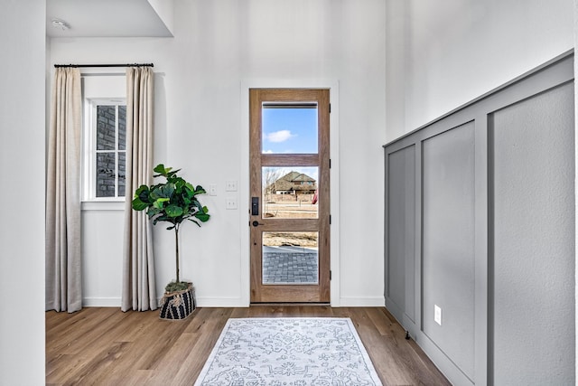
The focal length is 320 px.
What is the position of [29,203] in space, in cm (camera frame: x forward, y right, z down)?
(134, -109, 5)

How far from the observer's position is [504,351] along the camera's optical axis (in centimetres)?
144

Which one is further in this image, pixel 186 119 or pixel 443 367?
pixel 186 119

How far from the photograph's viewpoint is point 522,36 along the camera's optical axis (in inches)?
53.8

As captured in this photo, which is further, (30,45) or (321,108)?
(321,108)

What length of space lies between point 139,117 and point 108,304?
1923 mm

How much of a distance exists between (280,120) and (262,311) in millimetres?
1922

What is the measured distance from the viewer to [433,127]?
7.07 ft

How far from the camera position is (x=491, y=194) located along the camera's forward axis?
1.55 meters

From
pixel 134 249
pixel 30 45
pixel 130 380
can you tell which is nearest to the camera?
pixel 30 45

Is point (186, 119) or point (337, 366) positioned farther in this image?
point (186, 119)

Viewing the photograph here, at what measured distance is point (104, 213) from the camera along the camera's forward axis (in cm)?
328

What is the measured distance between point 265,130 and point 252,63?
0.69 meters

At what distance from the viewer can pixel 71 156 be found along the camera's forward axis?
3.15 metres

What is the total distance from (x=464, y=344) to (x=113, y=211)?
3227 mm

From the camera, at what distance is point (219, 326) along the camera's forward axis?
9.07 feet

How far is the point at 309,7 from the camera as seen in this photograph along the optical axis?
3.27m

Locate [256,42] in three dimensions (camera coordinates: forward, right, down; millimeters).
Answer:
(3273, -338, -1545)

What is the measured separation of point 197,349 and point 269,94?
7.90 feet

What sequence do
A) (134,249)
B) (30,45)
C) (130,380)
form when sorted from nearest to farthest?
1. (30,45)
2. (130,380)
3. (134,249)

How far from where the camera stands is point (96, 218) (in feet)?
10.7

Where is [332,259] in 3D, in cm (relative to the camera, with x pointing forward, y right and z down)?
(328, 45, 69)

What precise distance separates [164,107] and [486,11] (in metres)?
2.81
